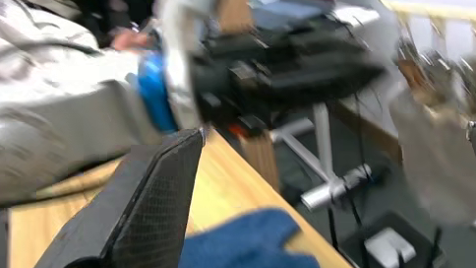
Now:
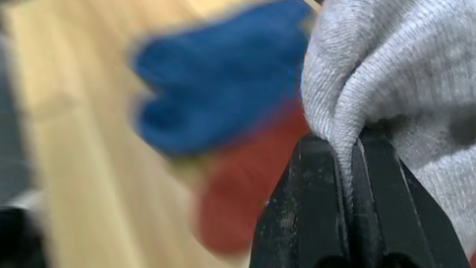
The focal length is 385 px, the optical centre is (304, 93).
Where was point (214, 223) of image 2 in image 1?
out of view
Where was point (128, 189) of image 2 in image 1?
out of view
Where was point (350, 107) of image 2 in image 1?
out of view
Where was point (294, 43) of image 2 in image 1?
[282, 261]
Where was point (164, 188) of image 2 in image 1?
out of view
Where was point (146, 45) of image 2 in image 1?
hidden
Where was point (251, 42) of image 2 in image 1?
[243, 259]
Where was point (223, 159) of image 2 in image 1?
out of view
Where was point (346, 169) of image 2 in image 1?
out of view
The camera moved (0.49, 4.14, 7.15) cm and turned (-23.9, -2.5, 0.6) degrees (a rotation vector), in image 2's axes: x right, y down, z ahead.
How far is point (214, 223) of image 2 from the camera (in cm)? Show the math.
Match in image 1: out of view, so can't triangulate
Estimated depth ≈ 25.2 cm
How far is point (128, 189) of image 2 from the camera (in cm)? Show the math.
Match in image 1: out of view, so can't triangulate
Estimated depth ≈ 28.3 cm
